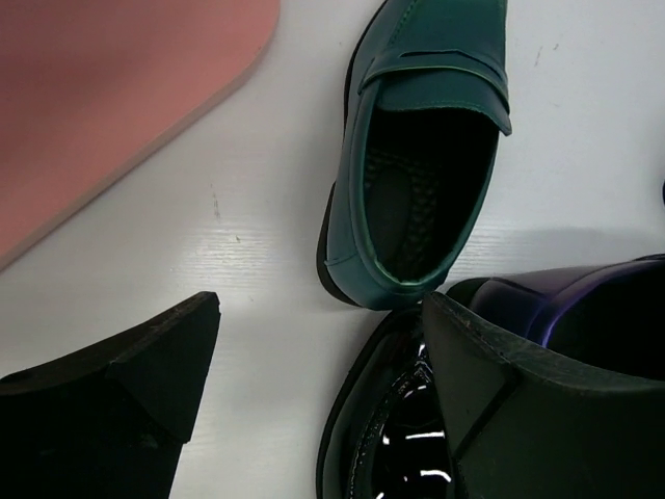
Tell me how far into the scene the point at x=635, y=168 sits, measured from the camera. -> 33.6 centimeters
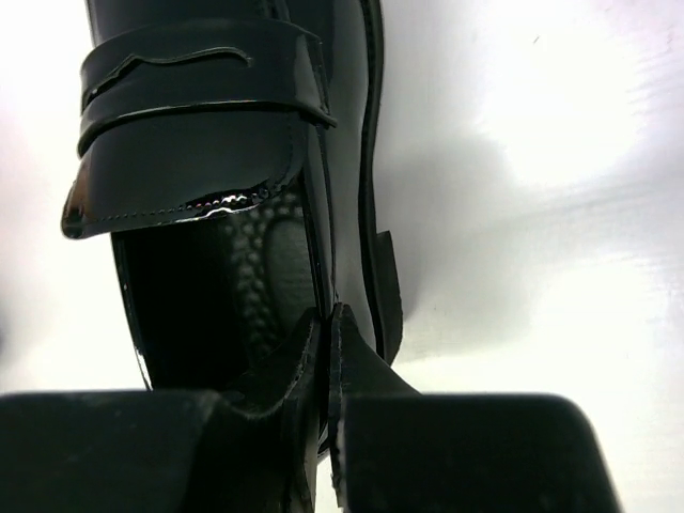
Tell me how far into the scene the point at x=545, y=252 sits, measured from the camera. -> 21.7 centimeters
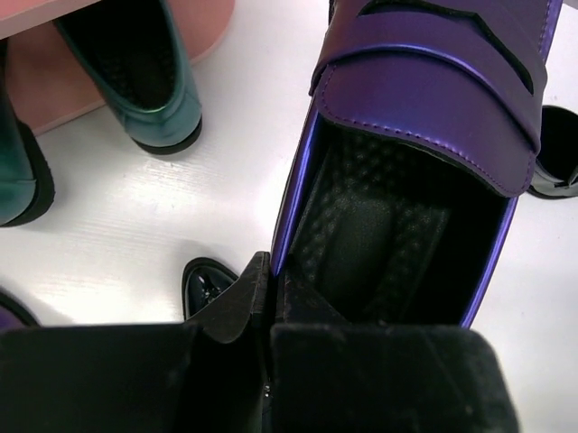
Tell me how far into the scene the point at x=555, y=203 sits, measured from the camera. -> 52.0 centimeters
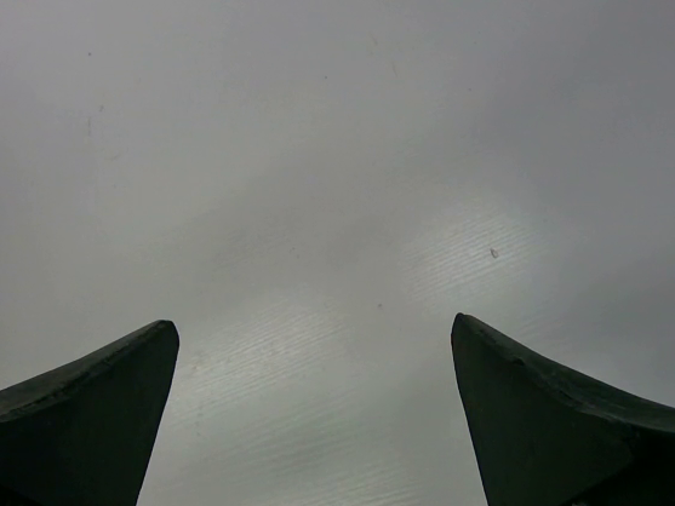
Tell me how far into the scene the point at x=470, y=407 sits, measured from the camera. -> 13.0 centimeters
